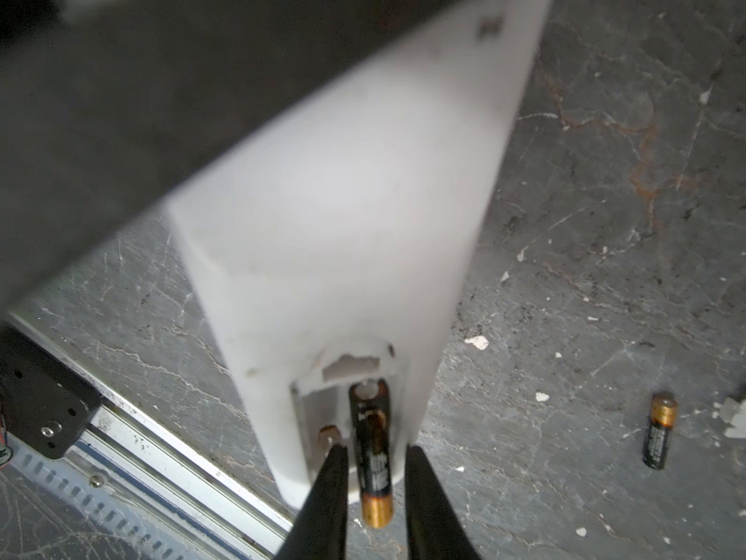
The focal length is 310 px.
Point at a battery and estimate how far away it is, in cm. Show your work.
Position in the image: (665, 405)
Endpoints: (651, 468), (666, 393)
Size in the image = sqrt((666 - 651)**2 + (468 - 393)**2) = 76 px
Real size ~ 4.5 cm
Distance from the camera = focal length * real size / size in the image = 310 * 4.5 / 76 = 18.4 cm
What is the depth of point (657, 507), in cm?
20.6
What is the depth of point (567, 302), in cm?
16.8
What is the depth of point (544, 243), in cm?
15.9
